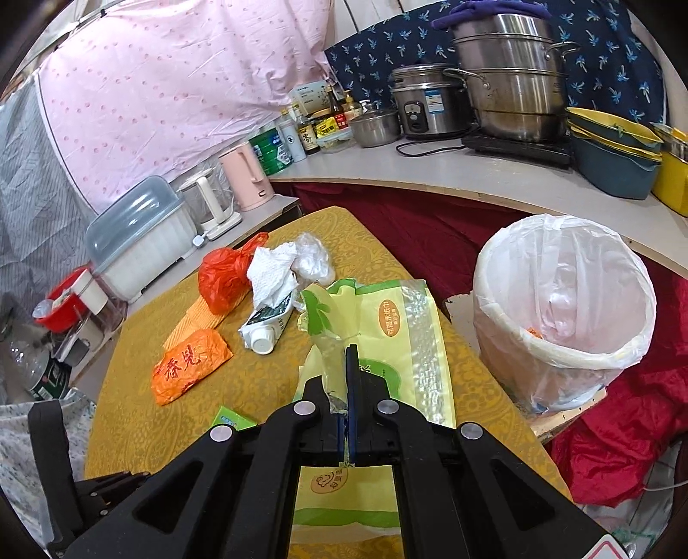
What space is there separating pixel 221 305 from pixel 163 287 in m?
0.50

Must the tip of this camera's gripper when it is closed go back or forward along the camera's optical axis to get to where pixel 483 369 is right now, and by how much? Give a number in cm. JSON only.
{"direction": "forward", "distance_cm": 9.0}

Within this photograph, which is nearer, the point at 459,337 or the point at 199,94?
the point at 459,337

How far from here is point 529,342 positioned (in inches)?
7.84

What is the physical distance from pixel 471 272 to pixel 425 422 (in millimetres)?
696

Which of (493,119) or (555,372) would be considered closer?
(555,372)

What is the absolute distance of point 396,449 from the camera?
6.7 centimetres

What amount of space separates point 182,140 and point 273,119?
1.444 feet

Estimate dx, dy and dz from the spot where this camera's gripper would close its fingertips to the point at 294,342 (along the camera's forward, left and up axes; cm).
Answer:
(18.9, 6.4, -3.0)

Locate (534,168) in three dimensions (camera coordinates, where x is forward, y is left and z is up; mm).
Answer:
(419, -399, 255)

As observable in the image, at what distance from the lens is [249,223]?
80.8cm

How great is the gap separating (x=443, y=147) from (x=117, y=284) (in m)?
1.08

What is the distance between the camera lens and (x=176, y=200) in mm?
711

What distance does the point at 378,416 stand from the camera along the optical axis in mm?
78

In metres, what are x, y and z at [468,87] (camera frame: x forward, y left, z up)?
(0.446, -0.290, 0.477)

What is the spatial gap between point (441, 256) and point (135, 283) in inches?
38.13

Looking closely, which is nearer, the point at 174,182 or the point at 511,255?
the point at 511,255

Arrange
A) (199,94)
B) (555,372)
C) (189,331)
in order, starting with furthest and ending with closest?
1. (199,94)
2. (189,331)
3. (555,372)

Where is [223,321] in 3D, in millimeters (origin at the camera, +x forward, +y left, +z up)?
(394, 196, -53)

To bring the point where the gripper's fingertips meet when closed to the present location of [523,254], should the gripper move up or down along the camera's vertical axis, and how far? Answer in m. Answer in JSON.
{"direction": "up", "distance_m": 0.090}

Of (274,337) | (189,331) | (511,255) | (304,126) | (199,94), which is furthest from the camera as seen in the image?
(304,126)

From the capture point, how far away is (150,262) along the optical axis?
2.264ft

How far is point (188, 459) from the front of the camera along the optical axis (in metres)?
0.05

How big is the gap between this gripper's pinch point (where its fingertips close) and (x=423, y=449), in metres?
0.07

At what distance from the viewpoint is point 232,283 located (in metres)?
0.38

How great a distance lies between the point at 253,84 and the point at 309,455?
1.28m

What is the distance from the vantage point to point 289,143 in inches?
38.62
